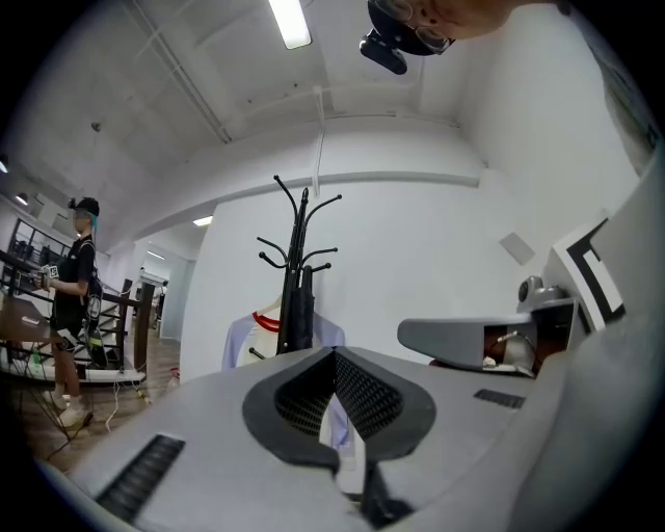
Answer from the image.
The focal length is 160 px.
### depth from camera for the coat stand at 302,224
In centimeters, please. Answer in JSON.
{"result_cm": 64}

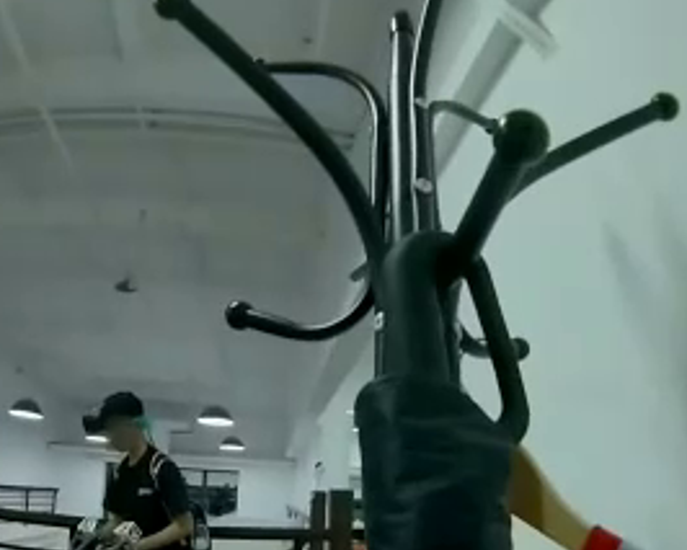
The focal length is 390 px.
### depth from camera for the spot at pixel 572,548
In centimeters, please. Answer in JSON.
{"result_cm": 16}

